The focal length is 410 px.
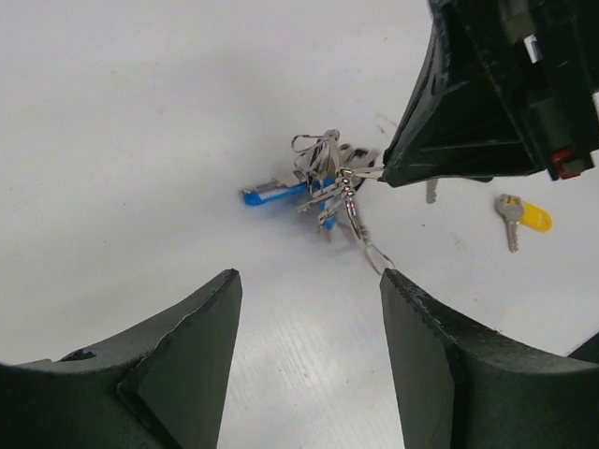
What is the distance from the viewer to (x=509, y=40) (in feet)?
0.422

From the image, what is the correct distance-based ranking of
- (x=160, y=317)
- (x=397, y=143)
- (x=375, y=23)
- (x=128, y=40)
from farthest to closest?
(x=375, y=23) → (x=128, y=40) → (x=397, y=143) → (x=160, y=317)

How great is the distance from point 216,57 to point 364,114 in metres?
0.138

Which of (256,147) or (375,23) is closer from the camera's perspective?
(256,147)

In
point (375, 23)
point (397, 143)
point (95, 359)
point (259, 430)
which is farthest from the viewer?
point (375, 23)

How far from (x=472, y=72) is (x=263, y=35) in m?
0.275

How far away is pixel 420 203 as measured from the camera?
1.095ft

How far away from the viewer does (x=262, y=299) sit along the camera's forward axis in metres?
0.274

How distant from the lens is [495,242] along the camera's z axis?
33.3 cm

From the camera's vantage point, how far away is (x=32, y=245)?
0.851 feet

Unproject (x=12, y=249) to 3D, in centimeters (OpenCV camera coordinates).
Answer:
(-17.7, 1.5, 25.6)

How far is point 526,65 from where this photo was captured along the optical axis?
14.0 cm

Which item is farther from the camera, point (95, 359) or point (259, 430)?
point (259, 430)

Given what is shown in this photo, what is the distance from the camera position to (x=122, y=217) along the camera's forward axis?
278 mm

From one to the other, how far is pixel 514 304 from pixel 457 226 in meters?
0.076

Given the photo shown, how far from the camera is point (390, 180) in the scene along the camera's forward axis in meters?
0.227

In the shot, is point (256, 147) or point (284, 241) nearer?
point (284, 241)

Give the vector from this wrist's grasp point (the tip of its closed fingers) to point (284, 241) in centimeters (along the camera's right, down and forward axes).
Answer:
(-1.6, -0.8, 14.5)

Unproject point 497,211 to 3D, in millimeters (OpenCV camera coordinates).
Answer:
(174, -11, 348)

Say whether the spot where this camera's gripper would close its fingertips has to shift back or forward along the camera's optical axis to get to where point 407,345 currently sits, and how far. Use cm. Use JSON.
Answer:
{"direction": "back", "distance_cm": 4.0}

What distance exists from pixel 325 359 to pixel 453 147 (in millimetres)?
157

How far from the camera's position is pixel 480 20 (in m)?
0.126

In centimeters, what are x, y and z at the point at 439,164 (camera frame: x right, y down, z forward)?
(7.2, -3.1, 20.7)

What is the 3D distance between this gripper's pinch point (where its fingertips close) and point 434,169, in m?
0.103

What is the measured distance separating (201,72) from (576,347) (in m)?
0.378

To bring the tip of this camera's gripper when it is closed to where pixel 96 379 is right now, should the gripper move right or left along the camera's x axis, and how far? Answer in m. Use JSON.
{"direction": "left", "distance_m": 0.032}

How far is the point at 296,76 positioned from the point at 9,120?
0.728 ft
